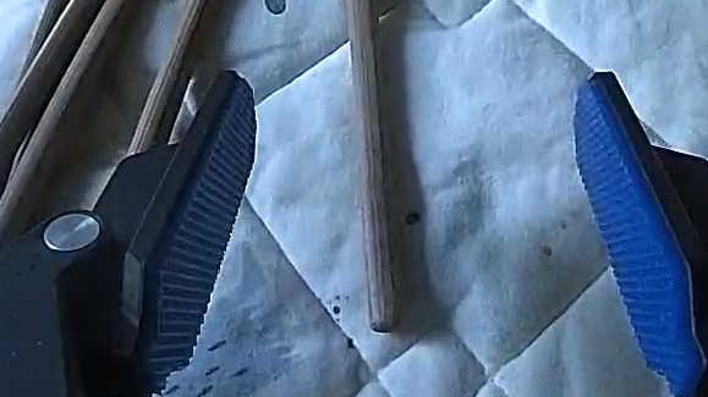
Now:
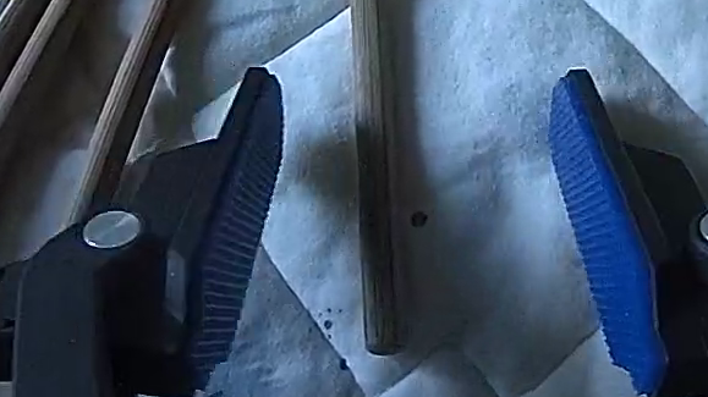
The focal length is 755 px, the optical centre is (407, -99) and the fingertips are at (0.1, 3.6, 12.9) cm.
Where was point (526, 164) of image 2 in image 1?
[502, 170]
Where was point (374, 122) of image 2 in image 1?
[373, 138]
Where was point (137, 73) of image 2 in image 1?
[164, 102]
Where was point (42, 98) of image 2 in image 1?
[77, 124]
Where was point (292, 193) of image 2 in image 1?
[305, 199]
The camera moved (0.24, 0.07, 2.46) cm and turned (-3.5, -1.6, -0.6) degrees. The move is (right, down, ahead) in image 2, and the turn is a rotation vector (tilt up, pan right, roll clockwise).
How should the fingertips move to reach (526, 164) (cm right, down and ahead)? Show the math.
In image 1: (502, 170)
Lens distortion: large, but it has little effect on this depth
Without the rotation = (502, 170) rotated by (3.5, 1.6, 0.6) degrees = (519, 121)
Shift in y = 121 − 164 = -43 px
Pixels from centre = 121 − (-99) = 220 px
Depth = (focal length × move down − pixels from centre × move ahead) / shift = (755 × 0.07 − 220 × 2.46) / (-43) = (52.85 − 541.2) / (-43) = -488.35 / (-43) = 11.4 cm
Right of the camera ≈ 1.9 cm
Down from the camera ≈ 4.2 cm
From the fingertips = (right, down, depth) − fingertips = (1.9, 4.2, 11.4) − (0.1, 3.6, 12.9) = (1.8, 0.6, -1.5) cm
Is that point where the fingertips would close? yes
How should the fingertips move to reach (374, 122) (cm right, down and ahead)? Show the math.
In image 1: (373, 138)
Lens distortion: small
Without the rotation = (373, 138) rotated by (3.5, 1.6, 0.6) degrees = (392, 88)
Shift in y = 88 − 122 = -34 px
Pixels from centre = 88 − (-99) = 187 px
Depth = (focal length × move down − pixels from centre × move ahead) / shift = (755 × 0.07 − 187 × 2.46) / (-34) = (52.85 − 460.02) / (-34) = -407.17 / (-34) = 12.0 cm
Right of the camera = (x − centre x) × depth / focal length = (374 − 407) × 12.0 / 755 = -0.5 cm
Down from the camera = (y − centre y) × depth / focal length = (122 − (-99)) × 12.0 / 755 = 3.5 cm
From the fingertips = (right, down, depth) − fingertips = (-0.5, 3.5, 12.0) − (0.1, 3.6, 12.9) = (-0.6, -0.1, -0.9) cm
Is that point where the fingertips would close? yes
